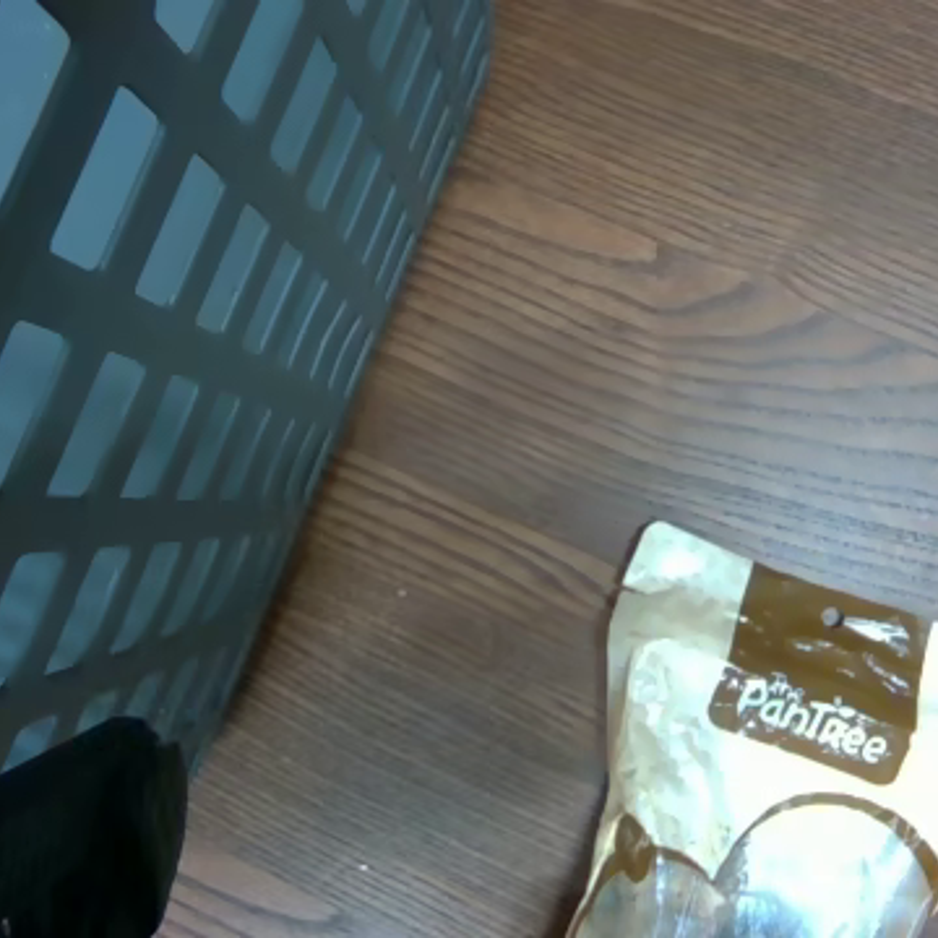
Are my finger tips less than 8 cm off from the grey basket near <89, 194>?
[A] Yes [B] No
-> B
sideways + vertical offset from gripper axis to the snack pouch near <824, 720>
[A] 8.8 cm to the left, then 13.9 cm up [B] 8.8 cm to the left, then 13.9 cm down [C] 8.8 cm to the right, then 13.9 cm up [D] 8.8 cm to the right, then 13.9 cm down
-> D
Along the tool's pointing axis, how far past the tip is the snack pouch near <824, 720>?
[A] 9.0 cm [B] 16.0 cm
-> B
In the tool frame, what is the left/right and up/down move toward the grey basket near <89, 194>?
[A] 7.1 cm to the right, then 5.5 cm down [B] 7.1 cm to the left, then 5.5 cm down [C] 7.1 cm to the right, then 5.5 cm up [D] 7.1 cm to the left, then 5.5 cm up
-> D
